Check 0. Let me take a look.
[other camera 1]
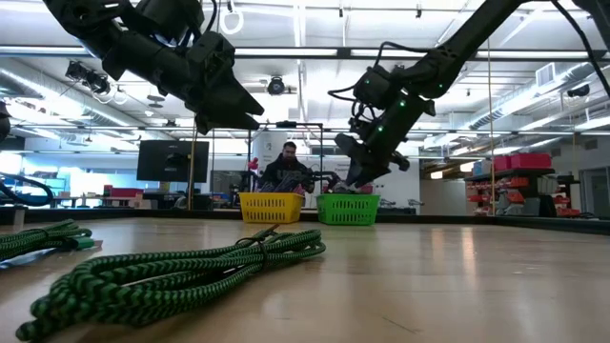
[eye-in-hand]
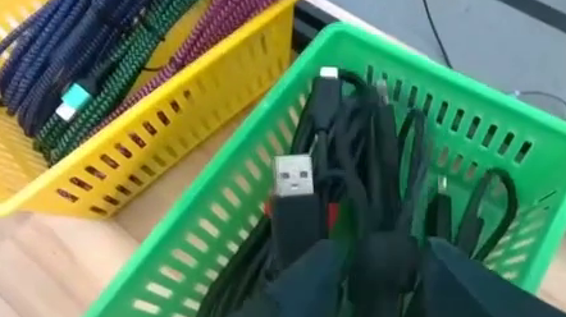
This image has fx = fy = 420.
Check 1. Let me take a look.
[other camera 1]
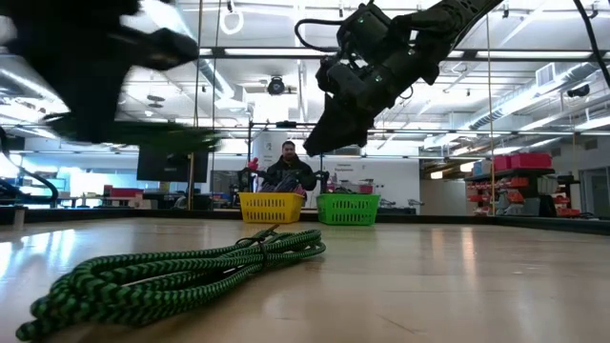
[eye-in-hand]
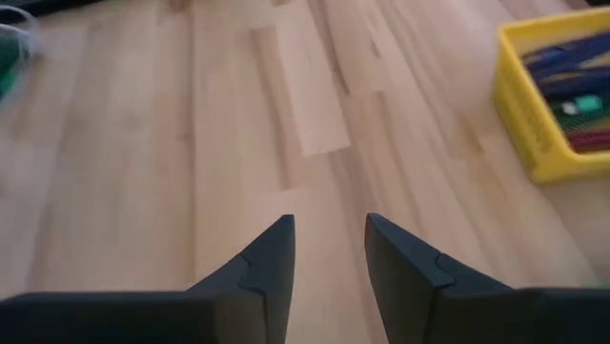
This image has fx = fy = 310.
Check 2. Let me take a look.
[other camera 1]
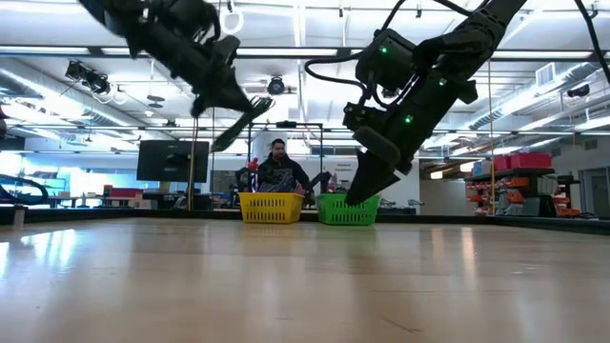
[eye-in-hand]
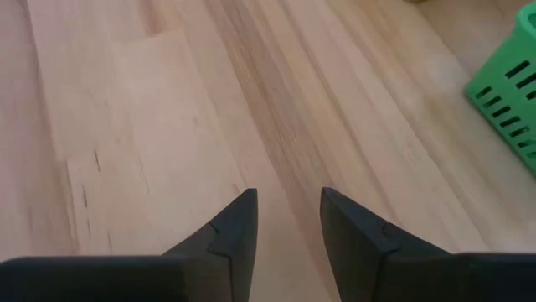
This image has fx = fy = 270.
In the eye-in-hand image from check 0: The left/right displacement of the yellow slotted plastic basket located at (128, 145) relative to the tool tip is 3.9 inches to the left.
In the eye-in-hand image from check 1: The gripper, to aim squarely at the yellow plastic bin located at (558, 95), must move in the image up.
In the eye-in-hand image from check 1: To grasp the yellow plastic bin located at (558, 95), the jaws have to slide right.
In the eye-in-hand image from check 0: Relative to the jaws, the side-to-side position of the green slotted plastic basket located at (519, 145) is 2.4 inches to the right.
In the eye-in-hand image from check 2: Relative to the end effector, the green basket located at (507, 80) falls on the right.
